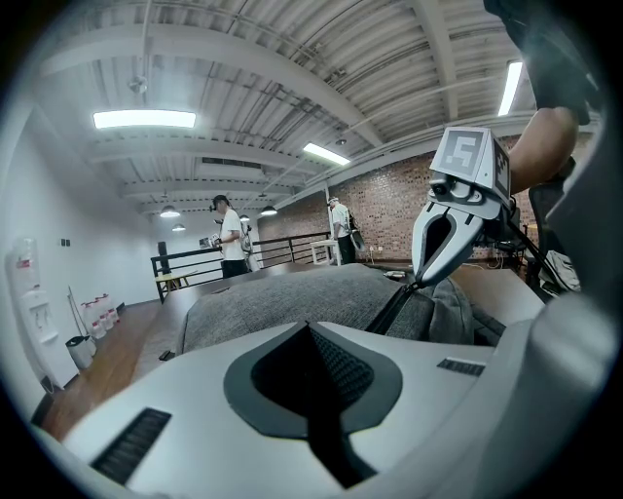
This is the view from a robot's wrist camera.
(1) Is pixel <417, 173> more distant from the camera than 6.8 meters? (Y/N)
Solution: N
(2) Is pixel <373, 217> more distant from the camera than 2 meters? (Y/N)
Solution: Y
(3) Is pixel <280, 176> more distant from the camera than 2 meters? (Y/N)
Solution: Y
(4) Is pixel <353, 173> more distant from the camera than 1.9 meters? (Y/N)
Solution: Y
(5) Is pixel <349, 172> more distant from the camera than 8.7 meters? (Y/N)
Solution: N
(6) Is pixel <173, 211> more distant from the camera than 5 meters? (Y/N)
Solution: N
